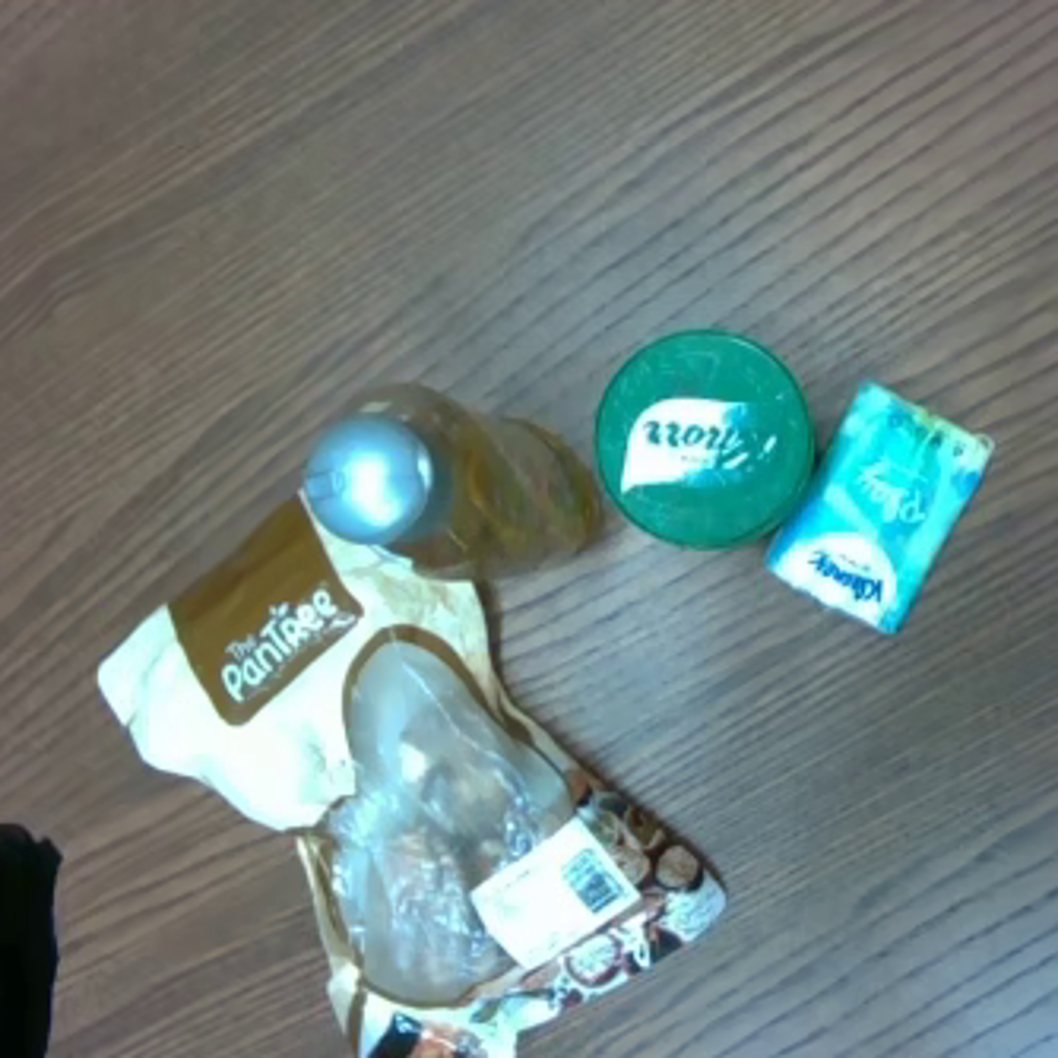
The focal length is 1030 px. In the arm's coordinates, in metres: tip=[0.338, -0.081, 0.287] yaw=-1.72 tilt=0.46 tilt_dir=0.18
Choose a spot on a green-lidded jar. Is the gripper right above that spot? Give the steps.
Green-lidded jar: pixel (707, 435)
Spot straight below the gripper: (724, 606)
Offset right in the picture ≈ -0.002 m
Offset up in the picture ≈ 0.057 m
Picture right, in the arm's axes = (cos(yaw), sin(yaw)) = (cos(-1.72), sin(-1.72)) = (-0.149, -0.989)
Picture up, in the arm's axes = (-sin(yaw), cos(yaw)) = (0.989, -0.149)
Move = offset right × picture right + offset up × picture up = -0.002 × (-0.149, -0.989) + 0.057 × (0.989, -0.149) = (0.057, -0.007) m
Target = tip + move = (0.338, -0.081) + (0.057, -0.007) = (0.395, -0.088) m
Length of the move = √(0.057² + (-0.007)²) = 0.057 m
Lined up (within 0.02 m)? 0.057 ≥ 0.02, so no
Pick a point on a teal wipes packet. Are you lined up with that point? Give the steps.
Teal wipes packet: pixel (853, 549)
Spot straight below the gripper: (724, 606)
Offset right in the picture ≈ 0.045 m
Offset up in the picture ≈ 0.022 m
Picture right, in the arm's axes = (cos(yaw), sin(yaw)) = (cos(-1.72), sin(-1.72)) = (-0.149, -0.989)
Picture up, in the arm's axes = (-sin(yaw), cos(yaw)) = (0.989, -0.149)
Move = offset right × picture right + offset up × picture up = 0.045 × (-0.149, -0.989) + 0.022 × (0.989, -0.149) = (0.015, -0.048) m
Target = tip + move = (0.338, -0.081) + (0.015, -0.048) = (0.353, -0.129) m
Length of the move = √(0.015² + (-0.048)²) = 0.050 m
Lined up (within 0.02 m)? 0.050 ≥ 0.02, so no
